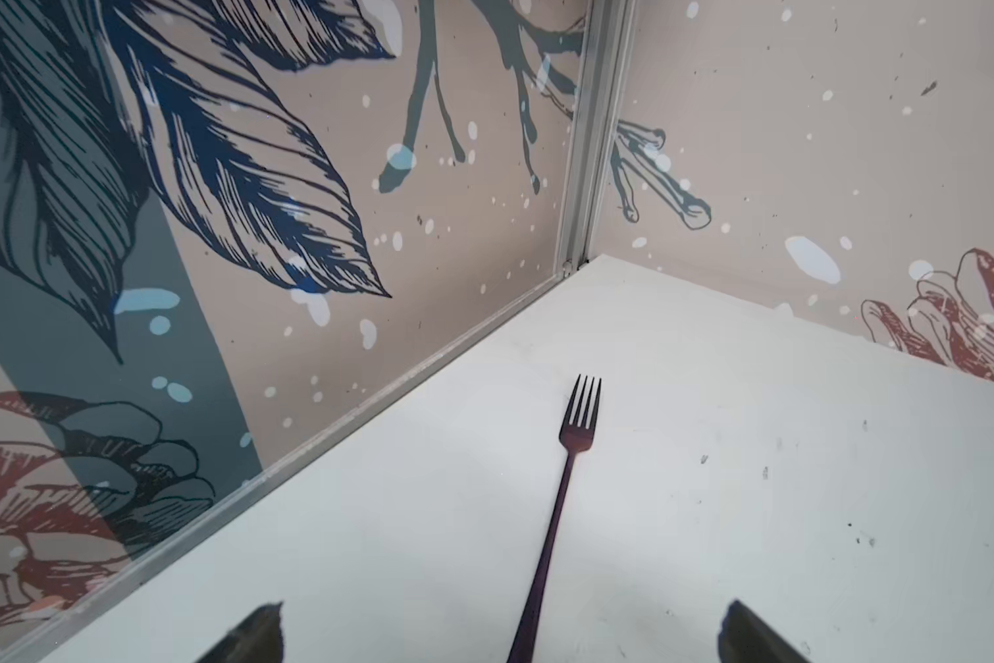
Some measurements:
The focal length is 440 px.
sideways move to the black fork seen at column 551, row 544 (centimeters; positive means right) = 3
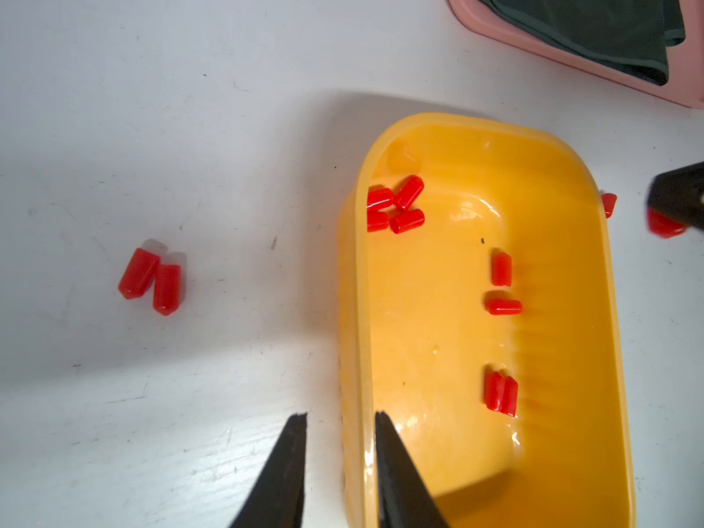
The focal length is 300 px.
sideways move to the storage box seen at column 563, row 320 (centimeters; count right as positive) = 15
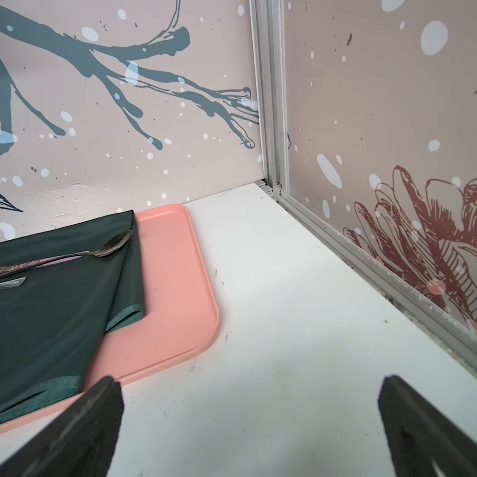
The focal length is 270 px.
sideways move to the pink tray seen at column 179, row 289 (centimeters; positive means right) = -7
